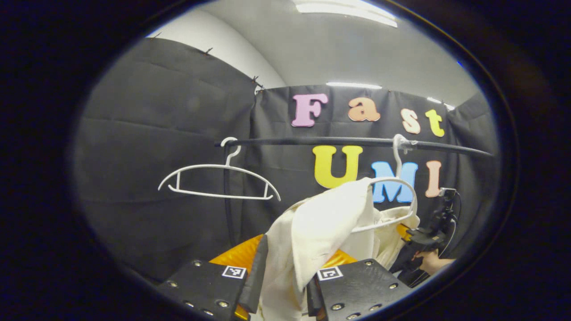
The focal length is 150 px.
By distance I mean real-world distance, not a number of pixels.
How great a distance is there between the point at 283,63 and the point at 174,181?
3.25 meters

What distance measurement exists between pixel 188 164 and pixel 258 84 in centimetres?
120.8

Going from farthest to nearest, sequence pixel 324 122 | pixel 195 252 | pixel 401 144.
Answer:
pixel 324 122 > pixel 195 252 > pixel 401 144

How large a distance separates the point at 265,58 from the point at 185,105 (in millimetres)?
2834

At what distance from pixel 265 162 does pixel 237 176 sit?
22.8 cm

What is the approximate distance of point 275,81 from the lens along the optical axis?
8.734ft

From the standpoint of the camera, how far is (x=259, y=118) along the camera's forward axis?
1163mm

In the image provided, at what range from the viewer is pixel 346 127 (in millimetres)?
900

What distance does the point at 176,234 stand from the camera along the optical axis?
52.3cm

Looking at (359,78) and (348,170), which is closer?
(348,170)

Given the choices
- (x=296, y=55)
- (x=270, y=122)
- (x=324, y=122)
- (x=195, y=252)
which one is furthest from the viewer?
(x=296, y=55)

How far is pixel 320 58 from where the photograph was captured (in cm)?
197.3

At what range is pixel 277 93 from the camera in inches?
47.70

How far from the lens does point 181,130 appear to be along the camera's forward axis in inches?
24.98

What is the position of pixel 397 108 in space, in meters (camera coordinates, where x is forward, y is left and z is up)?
(0.726, -0.822, 0.455)

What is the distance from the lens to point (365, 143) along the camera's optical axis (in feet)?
0.81

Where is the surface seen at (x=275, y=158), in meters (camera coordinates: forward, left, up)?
(0.986, 0.067, 0.033)

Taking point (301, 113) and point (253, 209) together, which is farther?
point (301, 113)

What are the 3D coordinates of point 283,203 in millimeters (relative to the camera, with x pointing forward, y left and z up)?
(864, 8, -289)

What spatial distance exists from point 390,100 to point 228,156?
1151 mm

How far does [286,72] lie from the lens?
2754 millimetres

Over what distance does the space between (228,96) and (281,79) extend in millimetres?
2671

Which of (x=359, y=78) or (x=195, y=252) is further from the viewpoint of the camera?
(x=359, y=78)
